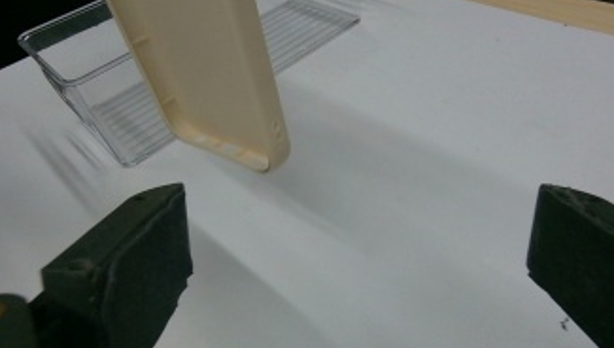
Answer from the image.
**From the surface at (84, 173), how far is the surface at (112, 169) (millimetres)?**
21

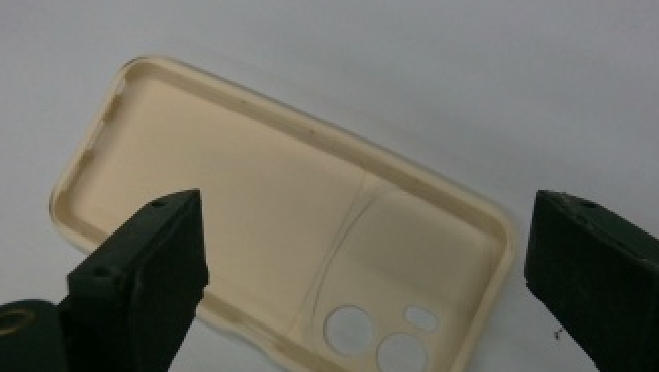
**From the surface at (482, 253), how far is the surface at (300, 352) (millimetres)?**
75

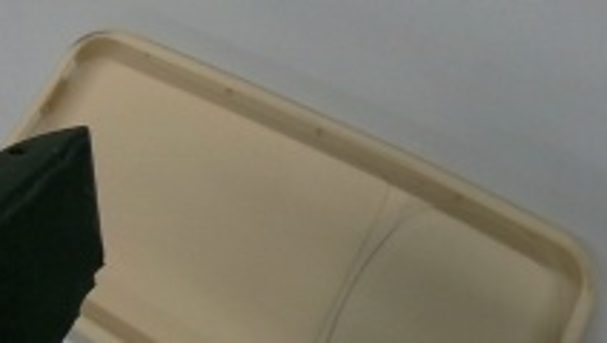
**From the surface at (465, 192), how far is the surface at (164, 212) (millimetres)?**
86

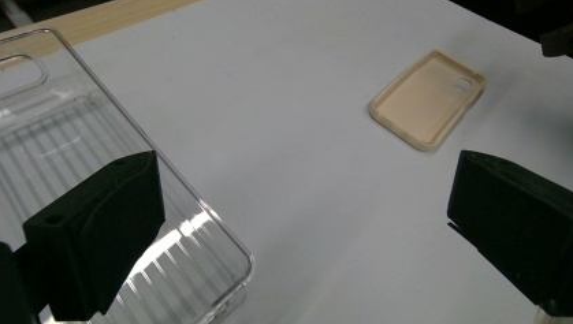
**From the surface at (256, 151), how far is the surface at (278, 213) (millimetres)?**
67

